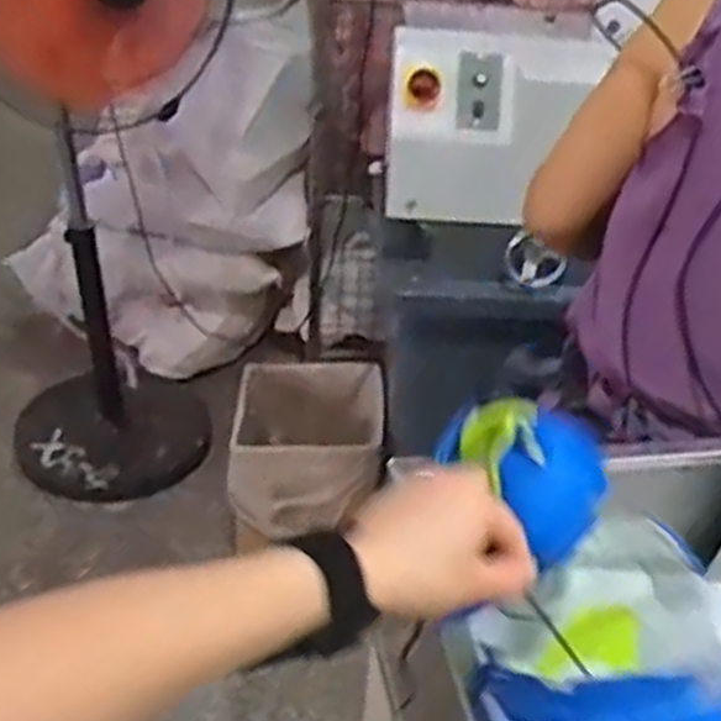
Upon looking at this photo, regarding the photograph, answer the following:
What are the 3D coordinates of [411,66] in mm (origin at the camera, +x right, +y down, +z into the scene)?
(73, -395, 1371)

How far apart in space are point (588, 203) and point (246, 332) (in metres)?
1.570

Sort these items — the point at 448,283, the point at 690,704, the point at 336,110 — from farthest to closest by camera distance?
the point at 336,110 > the point at 448,283 > the point at 690,704

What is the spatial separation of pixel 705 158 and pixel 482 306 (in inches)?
27.73

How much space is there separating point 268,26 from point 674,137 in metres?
1.227

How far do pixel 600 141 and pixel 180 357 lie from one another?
1.617 m

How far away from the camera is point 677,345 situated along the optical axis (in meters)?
0.903

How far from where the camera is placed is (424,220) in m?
1.468

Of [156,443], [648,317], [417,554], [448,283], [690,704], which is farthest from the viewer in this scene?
[156,443]

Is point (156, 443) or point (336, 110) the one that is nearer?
point (336, 110)

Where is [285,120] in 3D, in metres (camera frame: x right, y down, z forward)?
(-0.146, -0.471, 2.012)

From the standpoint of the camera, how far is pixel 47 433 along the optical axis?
2185 millimetres

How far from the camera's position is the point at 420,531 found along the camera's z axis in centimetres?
46.0

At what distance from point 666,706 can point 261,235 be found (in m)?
1.831

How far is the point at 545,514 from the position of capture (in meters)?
0.527

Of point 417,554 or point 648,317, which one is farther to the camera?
point 648,317

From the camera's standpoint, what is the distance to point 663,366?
0.916 m

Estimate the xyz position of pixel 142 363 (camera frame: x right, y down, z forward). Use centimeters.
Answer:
(-52.2, 1.6, 237.1)

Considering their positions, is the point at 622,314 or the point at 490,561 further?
the point at 622,314

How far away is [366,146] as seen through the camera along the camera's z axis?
2.143 meters

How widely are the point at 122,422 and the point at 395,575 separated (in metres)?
1.911

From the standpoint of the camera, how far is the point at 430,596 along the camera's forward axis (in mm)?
464

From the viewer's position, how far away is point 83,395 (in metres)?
2.189
